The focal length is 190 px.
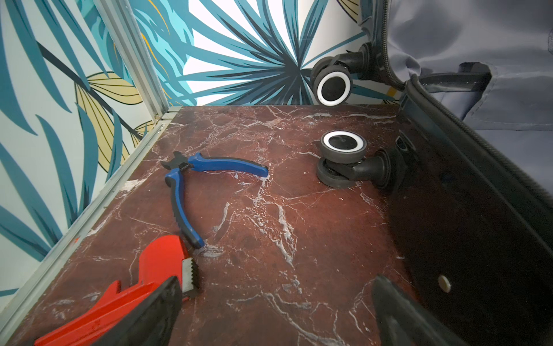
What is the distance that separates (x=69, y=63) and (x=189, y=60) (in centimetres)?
17.9

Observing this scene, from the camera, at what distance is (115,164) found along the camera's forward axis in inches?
13.83

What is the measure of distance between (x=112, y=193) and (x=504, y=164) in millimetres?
375

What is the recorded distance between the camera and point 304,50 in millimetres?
373

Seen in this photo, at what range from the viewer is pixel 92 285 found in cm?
18.1

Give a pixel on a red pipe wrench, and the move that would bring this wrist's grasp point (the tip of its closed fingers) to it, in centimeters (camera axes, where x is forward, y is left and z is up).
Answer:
[125,293], offset (6.0, 12.1, -4.1)

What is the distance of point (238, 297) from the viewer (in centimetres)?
17.1

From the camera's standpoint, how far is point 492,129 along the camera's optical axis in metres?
0.218

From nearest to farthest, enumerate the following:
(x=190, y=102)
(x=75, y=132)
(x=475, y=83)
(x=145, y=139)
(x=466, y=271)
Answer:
(x=466, y=271), (x=475, y=83), (x=75, y=132), (x=145, y=139), (x=190, y=102)

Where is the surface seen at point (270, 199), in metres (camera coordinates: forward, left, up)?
(0.242, 0.006, -0.032)

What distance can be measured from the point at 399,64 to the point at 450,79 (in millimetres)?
52

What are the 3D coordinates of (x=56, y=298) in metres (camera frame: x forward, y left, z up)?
(0.174, 0.198, -0.107)

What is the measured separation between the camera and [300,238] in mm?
206

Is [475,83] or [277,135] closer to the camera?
[475,83]

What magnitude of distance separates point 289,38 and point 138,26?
0.281m

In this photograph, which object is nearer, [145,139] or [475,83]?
[475,83]

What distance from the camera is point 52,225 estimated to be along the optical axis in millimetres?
255

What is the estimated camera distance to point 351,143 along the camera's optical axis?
23.3cm
